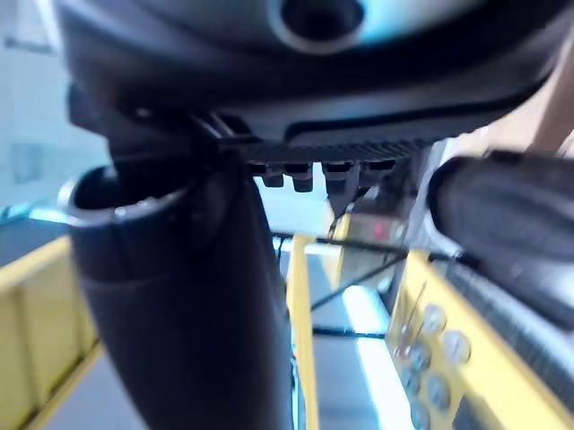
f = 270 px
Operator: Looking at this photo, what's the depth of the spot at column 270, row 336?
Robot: approximately 8.2 cm
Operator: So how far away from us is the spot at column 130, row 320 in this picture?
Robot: approximately 6.1 cm
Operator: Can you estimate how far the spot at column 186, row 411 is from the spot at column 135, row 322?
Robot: approximately 3.0 cm
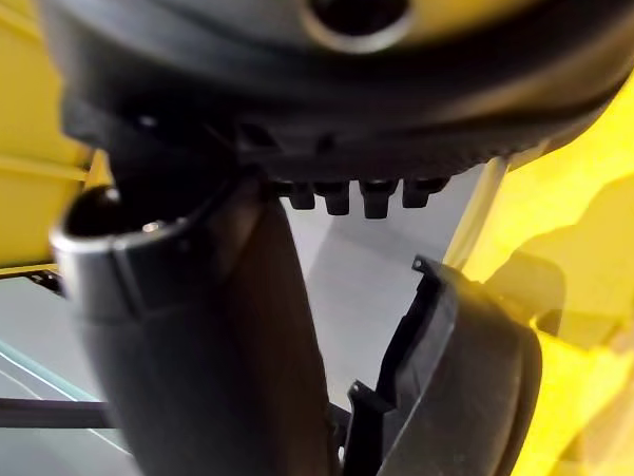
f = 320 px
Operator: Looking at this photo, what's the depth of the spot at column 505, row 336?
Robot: approximately 9.7 cm
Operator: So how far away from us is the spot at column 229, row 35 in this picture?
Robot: approximately 4.6 cm
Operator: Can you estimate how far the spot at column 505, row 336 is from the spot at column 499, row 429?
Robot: approximately 2.6 cm
